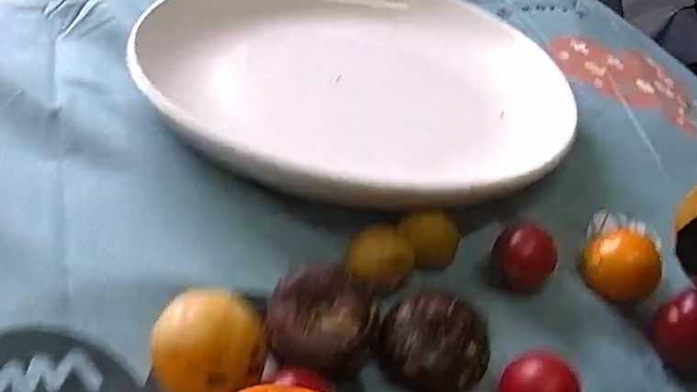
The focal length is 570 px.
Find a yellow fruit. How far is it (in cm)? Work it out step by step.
Pixel: (210, 350)
Edge pixels: (153, 367), (260, 320)
Size in the image = √((260 − 153)² + (367 − 320)²) = 117 px
Real size ≈ 3.8 cm
Depth = focal length × real size ÷ size in the image = 570 × 3.8 ÷ 117 = 18.5 cm
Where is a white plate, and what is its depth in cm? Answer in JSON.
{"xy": [322, 85], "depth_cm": 31.5}
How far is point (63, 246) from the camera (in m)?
0.23
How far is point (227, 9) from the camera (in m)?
0.35
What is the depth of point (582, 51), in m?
0.38
